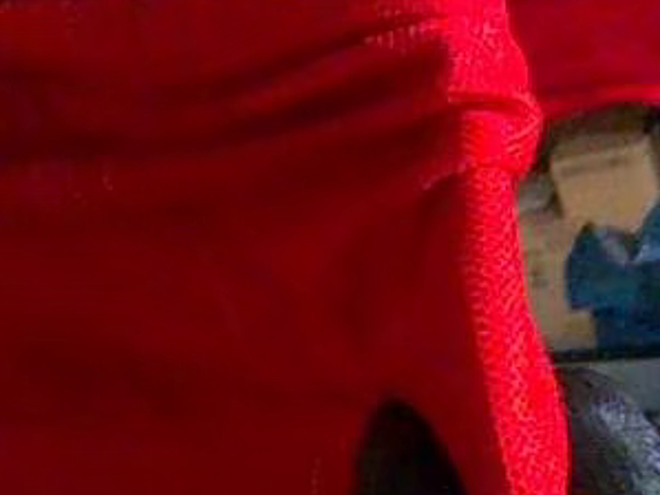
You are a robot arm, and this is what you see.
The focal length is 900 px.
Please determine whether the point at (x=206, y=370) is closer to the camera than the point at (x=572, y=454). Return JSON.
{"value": false}
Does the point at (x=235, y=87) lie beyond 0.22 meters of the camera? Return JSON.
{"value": false}
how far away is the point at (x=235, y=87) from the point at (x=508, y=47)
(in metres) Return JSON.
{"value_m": 0.027}
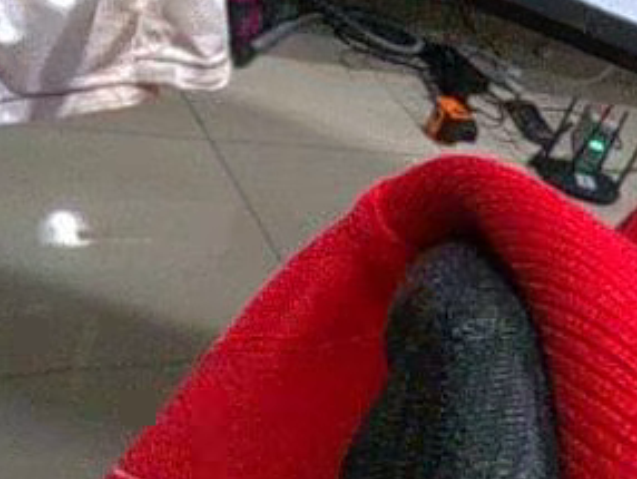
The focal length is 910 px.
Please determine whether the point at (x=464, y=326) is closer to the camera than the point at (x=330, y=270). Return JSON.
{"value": true}
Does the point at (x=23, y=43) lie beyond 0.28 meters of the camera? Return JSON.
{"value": true}
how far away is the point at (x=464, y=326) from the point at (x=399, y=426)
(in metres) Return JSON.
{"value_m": 0.009}
